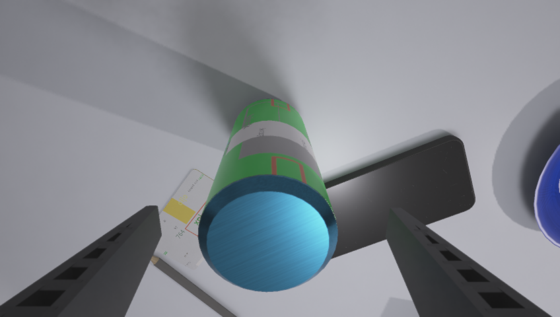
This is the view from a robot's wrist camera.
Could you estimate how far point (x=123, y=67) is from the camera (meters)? Approx. 0.222 meters
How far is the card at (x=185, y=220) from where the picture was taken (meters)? Approx. 0.270 meters
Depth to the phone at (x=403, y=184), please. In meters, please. Approx. 0.253 meters
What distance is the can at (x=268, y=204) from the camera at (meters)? Approx. 0.112 meters
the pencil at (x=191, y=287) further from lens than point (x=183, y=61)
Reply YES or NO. YES
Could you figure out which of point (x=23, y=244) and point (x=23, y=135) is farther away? Point (x=23, y=244)
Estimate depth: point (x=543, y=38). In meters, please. Approx. 0.222 meters
